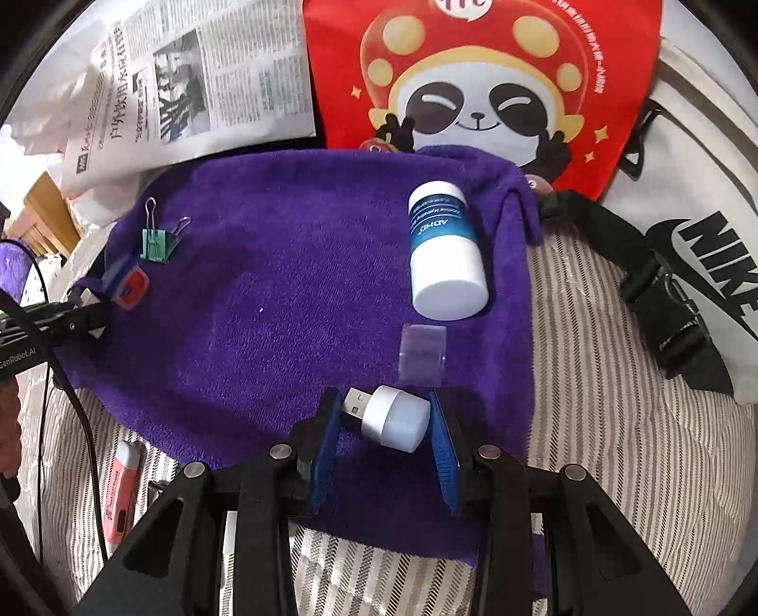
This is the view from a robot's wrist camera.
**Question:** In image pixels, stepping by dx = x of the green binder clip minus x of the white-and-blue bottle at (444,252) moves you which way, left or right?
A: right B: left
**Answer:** B

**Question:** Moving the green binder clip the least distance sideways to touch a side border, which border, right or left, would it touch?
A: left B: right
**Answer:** A

